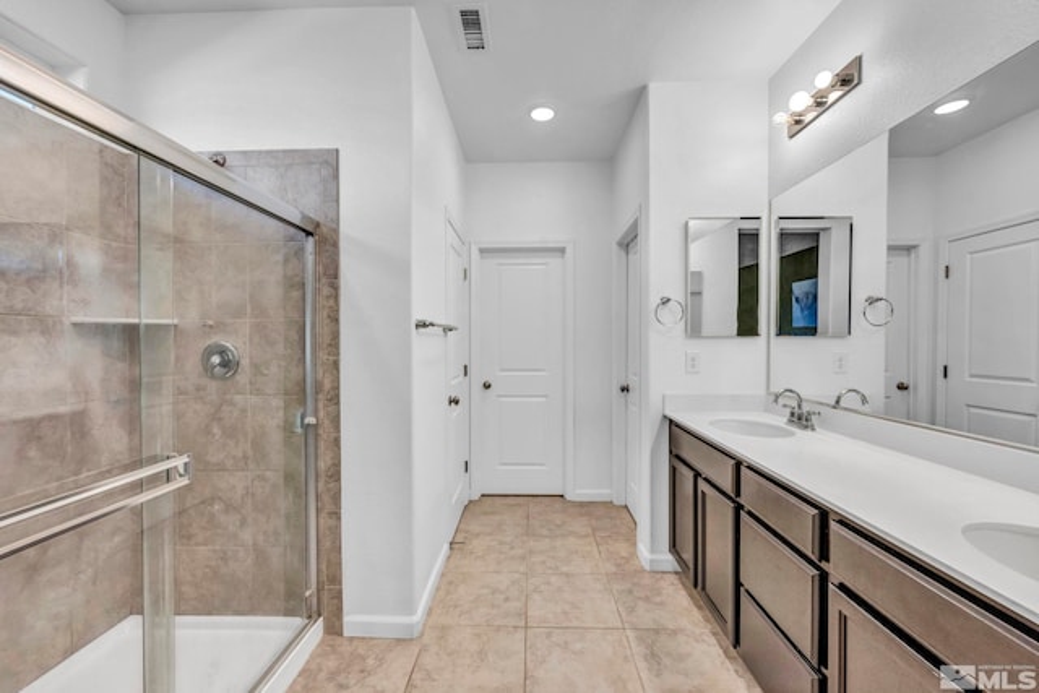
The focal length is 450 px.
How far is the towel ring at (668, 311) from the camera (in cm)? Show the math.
Edge pixels: (652, 311), (685, 311)
Actual size ≈ 17.8 cm
Size in pixels = 685 − 652 = 33 px
Distance = focal length × actual size ÷ size in pixels = 450 × 17.8 ÷ 33 = 242.7 cm
